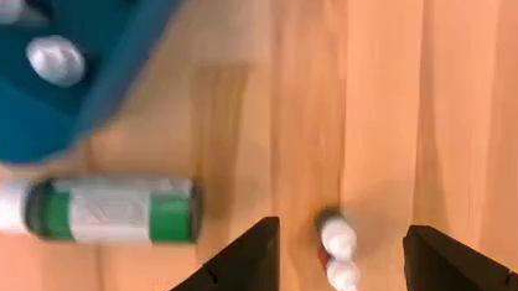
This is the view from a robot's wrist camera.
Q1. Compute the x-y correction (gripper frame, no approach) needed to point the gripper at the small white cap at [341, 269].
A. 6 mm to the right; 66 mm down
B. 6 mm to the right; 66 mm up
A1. A

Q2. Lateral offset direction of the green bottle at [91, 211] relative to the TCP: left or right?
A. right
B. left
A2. B

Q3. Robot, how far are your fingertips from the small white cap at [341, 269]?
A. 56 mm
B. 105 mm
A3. B

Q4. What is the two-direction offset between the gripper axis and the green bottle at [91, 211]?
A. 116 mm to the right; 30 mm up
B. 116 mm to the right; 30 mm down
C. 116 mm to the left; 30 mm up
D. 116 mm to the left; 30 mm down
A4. D

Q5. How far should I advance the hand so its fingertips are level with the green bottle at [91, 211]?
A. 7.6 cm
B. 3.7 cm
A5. A

